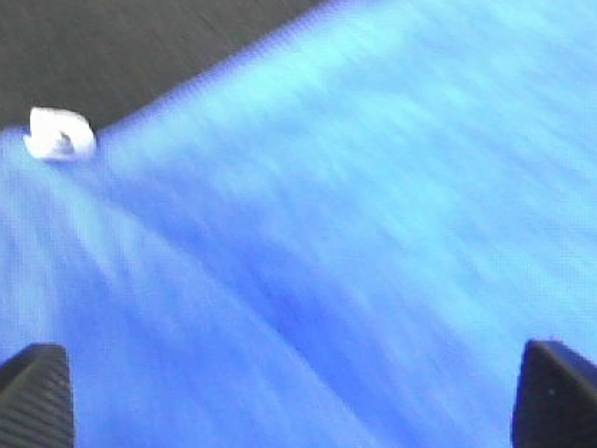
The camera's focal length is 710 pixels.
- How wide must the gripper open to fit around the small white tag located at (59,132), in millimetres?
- 22mm.
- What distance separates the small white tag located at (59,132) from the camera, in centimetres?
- 24.2cm.
